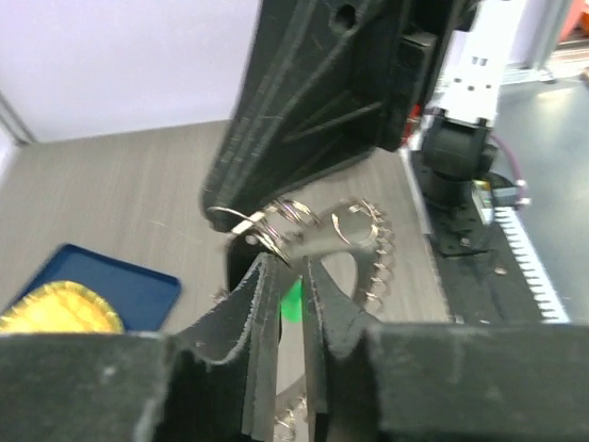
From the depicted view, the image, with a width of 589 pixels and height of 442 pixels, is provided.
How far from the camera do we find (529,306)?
0.483 metres

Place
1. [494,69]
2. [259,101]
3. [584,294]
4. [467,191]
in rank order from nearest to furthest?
[259,101], [494,69], [584,294], [467,191]

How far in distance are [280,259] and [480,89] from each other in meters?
0.404

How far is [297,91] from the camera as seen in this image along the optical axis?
13.6cm

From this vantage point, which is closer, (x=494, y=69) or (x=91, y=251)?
(x=494, y=69)

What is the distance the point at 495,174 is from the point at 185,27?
0.547 metres

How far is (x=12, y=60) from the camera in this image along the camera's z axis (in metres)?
0.718

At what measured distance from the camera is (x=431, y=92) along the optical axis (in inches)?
6.80

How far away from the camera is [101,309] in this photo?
1.700ft

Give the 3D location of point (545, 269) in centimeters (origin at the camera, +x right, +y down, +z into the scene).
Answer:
(31.1, 6.1, 51.1)

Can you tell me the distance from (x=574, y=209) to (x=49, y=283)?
0.736 metres

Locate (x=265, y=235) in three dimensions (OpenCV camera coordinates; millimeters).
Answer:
(-10, 5, 148)

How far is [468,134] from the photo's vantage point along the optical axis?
472 millimetres

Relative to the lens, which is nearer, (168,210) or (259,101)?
(259,101)

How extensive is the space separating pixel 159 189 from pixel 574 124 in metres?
0.683

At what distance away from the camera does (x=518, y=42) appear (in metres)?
0.733

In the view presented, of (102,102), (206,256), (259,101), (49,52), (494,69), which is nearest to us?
(259,101)

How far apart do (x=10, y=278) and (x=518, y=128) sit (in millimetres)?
816

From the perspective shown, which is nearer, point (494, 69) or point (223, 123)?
point (494, 69)

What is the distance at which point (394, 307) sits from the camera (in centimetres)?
50.7

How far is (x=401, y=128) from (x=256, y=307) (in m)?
0.106

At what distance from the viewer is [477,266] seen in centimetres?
52.4

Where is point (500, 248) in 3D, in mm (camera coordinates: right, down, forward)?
(266, 36, 535)
